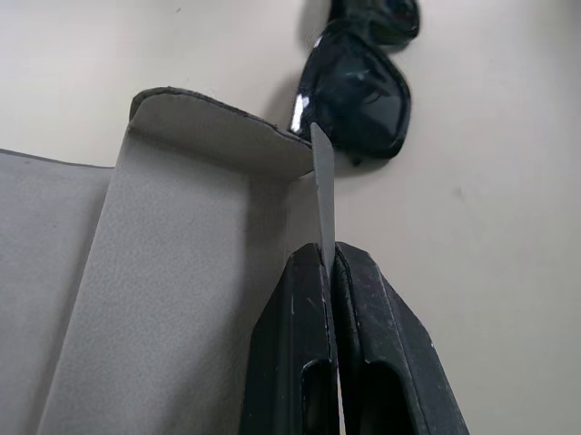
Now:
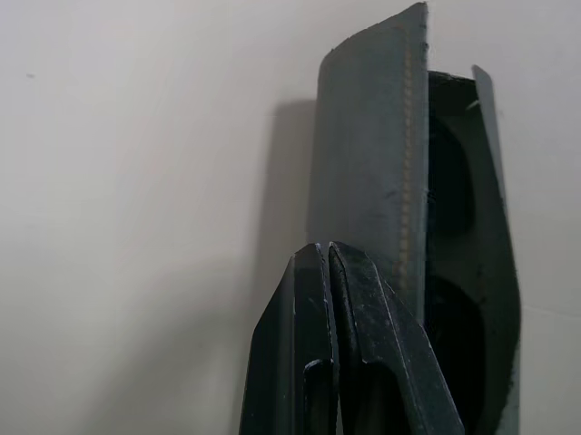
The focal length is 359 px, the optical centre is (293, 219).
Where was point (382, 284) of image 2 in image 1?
on the gripper
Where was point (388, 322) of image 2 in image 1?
on the gripper
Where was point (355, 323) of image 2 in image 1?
on the gripper
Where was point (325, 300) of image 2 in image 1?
on the gripper
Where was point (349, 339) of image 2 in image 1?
on the gripper
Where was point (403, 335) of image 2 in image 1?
on the gripper
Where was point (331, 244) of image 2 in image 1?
on the gripper
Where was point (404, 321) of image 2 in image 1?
on the gripper
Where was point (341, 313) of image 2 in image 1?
on the gripper
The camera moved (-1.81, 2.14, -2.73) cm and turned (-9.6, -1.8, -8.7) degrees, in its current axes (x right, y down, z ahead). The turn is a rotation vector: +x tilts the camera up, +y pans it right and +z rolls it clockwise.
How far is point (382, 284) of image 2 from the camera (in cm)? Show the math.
Match in image 1: it moves with the camera, so can't triangulate
Depth ≈ 7.2 cm
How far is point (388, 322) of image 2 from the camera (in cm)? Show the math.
Match in image 1: it moves with the camera, so can't triangulate
Depth ≈ 6.3 cm
